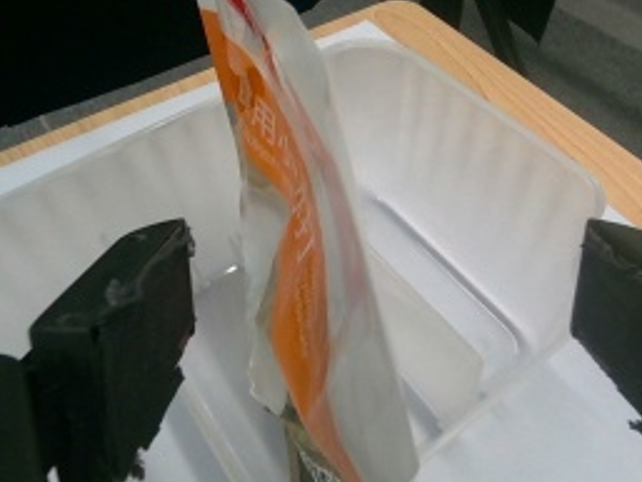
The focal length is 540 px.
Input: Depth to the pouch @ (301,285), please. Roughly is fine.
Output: about 13 cm
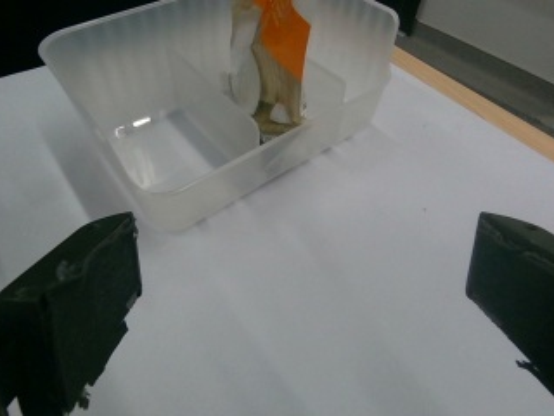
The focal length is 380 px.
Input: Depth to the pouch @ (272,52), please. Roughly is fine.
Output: about 23 cm
